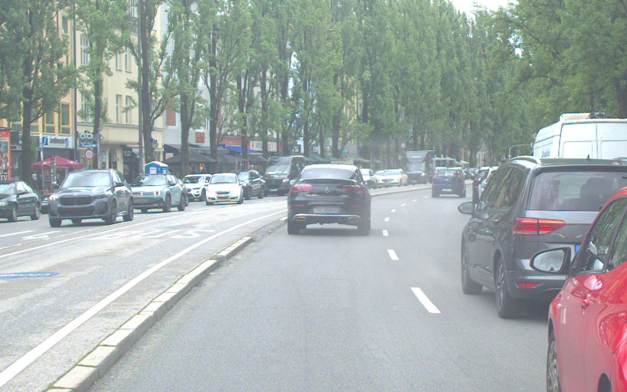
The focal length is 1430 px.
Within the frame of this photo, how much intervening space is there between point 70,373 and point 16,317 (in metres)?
3.79

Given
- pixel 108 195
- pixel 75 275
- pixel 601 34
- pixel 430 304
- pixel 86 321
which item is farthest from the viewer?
pixel 601 34

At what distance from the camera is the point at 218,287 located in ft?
57.7

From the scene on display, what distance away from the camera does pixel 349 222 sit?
31574 millimetres

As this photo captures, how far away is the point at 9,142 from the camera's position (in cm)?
6815

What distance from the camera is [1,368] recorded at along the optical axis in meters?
9.87

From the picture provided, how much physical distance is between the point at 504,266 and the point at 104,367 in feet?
18.8

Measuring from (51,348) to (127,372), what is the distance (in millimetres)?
802

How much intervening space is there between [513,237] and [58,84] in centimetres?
6109

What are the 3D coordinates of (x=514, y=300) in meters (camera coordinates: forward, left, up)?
(14.00, -1.97, -1.01)

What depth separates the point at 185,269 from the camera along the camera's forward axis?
19.3 metres

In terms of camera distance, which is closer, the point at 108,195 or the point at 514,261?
the point at 514,261

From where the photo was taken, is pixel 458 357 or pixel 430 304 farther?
pixel 430 304

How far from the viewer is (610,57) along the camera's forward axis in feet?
147

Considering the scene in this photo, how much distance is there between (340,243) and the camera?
28658 millimetres

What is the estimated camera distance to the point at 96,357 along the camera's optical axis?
415 inches

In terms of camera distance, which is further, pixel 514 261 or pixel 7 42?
pixel 7 42

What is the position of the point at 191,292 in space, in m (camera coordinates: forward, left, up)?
(16.05, 1.37, -1.07)

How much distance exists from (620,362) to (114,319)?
25.5 ft

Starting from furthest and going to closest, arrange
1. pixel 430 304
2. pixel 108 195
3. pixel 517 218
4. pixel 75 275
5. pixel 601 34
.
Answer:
pixel 601 34, pixel 108 195, pixel 75 275, pixel 430 304, pixel 517 218

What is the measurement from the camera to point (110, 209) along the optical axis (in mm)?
40530

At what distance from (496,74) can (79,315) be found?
192 ft

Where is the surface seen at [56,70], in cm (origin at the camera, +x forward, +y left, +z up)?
(7267, 1307, 635)
